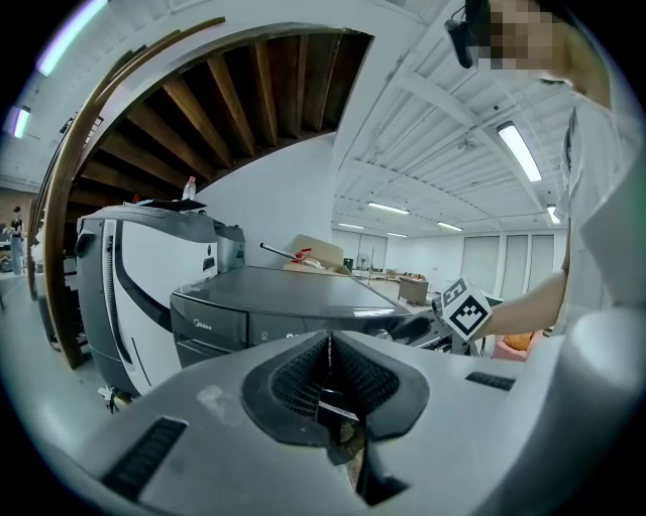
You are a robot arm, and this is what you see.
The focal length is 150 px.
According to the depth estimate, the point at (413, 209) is 3.71 m from the camera.
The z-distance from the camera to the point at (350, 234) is 5.40 m.
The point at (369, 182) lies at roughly 2.94 m from the camera.
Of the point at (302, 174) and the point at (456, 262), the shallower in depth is the point at (302, 174).
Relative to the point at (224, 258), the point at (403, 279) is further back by 3.18 m.
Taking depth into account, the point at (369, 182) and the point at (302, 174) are 1.91 m apart.
